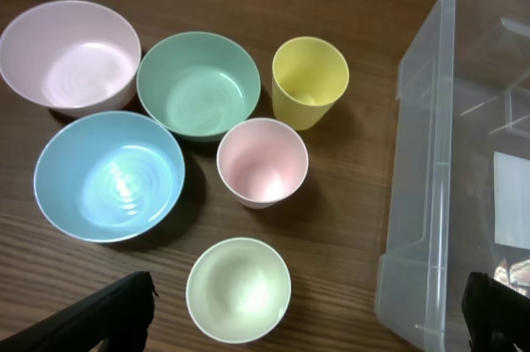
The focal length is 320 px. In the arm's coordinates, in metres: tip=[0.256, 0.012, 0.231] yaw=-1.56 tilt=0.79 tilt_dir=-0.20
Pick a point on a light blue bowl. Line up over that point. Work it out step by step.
Light blue bowl: at (109, 168)
Spot straight below the gripper: (259, 280)
Error right in the picture ≈ -0.154 m
Error up in the picture ≈ 0.104 m
Picture right, in the arm's axes = (cos(yaw), sin(yaw)) = (cos(-1.56), sin(-1.56)) = (0.011, -1.000)
Picture up, in the arm's axes = (-sin(yaw), cos(yaw)) = (1.000, 0.011)
Move = error right × picture right + error up × picture up = -0.154 × (0.011, -1.000) + 0.104 × (1.000, 0.011) = (0.102, 0.155) m
Goal = tip + move = (0.256, 0.012) + (0.102, 0.155) = (0.358, 0.167) m
Length of the move = √(0.102² + 0.155²) = 0.186 m
Lined up before the move (within 0.02 m)? 0.186 ≥ 0.02, so no
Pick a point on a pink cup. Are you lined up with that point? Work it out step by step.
Pink cup: at (262, 153)
Spot straight below the gripper: (259, 280)
Error right in the picture ≈ -0.005 m
Error up in the picture ≈ 0.126 m
Picture right, in the arm's axes = (cos(yaw), sin(yaw)) = (cos(-1.56), sin(-1.56)) = (0.011, -1.000)
Picture up, in the arm's axes = (-sin(yaw), cos(yaw)) = (1.000, 0.011)
Move = error right × picture right + error up × picture up = -0.005 × (0.011, -1.000) + 0.126 × (1.000, 0.011) = (0.126, 0.006) m
Goal = tip + move = (0.256, 0.012) + (0.126, 0.006) = (0.382, 0.018) m
Length of the move = √(0.126² + 0.006²) = 0.126 m
Lined up (within 0.02 m)? 0.126 ≥ 0.02, so no
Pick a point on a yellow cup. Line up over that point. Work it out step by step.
Yellow cup: at (311, 73)
Spot straight below the gripper: (259, 280)
Error right in the picture ≈ 0.044 m
Error up in the picture ≈ 0.223 m
Picture right, in the arm's axes = (cos(yaw), sin(yaw)) = (cos(-1.56), sin(-1.56)) = (0.011, -1.000)
Picture up, in the arm's axes = (-sin(yaw), cos(yaw)) = (1.000, 0.011)
Move = error right × picture right + error up × picture up = 0.044 × (0.011, -1.000) + 0.223 × (1.000, 0.011) = (0.223, -0.042) m
Goal = tip + move = (0.256, 0.012) + (0.223, -0.042) = (0.479, -0.030) m
Length of the move = √(0.223² + (-0.042)²) = 0.227 m
Lined up before the move (within 0.02 m)? 0.227 ≥ 0.02, so no
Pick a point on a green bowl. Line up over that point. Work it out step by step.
Green bowl: at (197, 75)
Spot straight below the gripper: (259, 280)
Error right in the picture ≈ -0.083 m
Error up in the picture ≈ 0.224 m
Picture right, in the arm's axes = (cos(yaw), sin(yaw)) = (cos(-1.56), sin(-1.56)) = (0.011, -1.000)
Picture up, in the arm's axes = (-sin(yaw), cos(yaw)) = (1.000, 0.011)
Move = error right × picture right + error up × picture up = -0.083 × (0.011, -1.000) + 0.224 × (1.000, 0.011) = (0.223, 0.085) m
Goal = tip + move = (0.256, 0.012) + (0.223, 0.085) = (0.479, 0.097) m
Length of the move = √(0.223² + 0.085²) = 0.239 m
Lined up before the move (within 0.02 m)? 0.239 ≥ 0.02, so no
